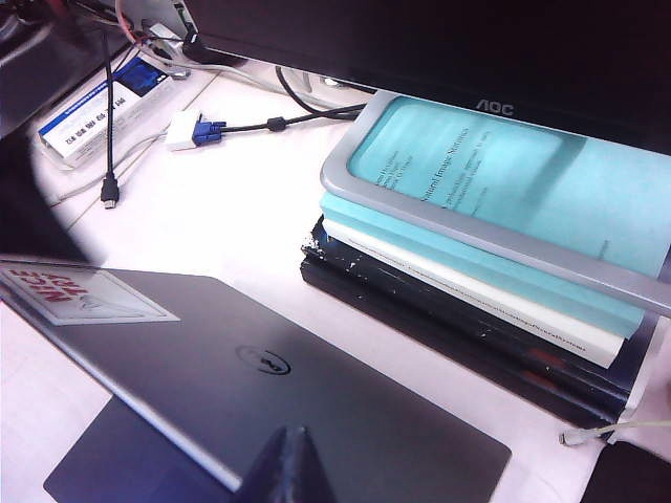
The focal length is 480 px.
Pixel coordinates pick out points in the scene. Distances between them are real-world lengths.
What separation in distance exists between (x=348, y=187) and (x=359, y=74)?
0.093 m

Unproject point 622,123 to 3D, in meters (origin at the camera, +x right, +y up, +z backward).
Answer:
(0.152, 0.069, -0.260)

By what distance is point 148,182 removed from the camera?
0.609m

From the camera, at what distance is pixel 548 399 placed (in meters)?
0.363

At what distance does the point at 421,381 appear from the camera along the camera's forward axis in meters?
0.405

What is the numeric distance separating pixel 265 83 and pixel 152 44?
21.6 centimetres

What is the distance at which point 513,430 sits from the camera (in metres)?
0.372

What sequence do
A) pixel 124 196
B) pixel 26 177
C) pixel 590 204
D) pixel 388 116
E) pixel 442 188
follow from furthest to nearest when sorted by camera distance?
pixel 124 196 → pixel 388 116 → pixel 442 188 → pixel 590 204 → pixel 26 177

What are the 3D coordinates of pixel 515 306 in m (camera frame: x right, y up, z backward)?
(0.129, -0.042, -0.355)

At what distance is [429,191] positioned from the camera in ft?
1.266

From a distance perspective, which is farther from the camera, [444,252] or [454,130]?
[454,130]

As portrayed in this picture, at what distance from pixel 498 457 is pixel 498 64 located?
0.866ft

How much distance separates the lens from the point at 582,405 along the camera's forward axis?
0.347 meters

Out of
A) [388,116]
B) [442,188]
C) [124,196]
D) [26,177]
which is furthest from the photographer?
[124,196]

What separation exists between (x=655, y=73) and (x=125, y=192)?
22.44 inches

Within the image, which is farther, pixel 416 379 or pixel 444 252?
pixel 416 379

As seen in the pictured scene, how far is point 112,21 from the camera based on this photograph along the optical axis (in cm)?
80.2

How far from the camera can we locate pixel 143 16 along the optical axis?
2.481ft

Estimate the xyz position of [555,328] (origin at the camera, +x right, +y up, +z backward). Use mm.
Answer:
(152, -56, -341)

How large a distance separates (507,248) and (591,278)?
0.056 m

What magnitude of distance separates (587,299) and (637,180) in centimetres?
10.3

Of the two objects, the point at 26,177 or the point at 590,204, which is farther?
the point at 590,204

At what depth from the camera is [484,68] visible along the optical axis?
280 millimetres
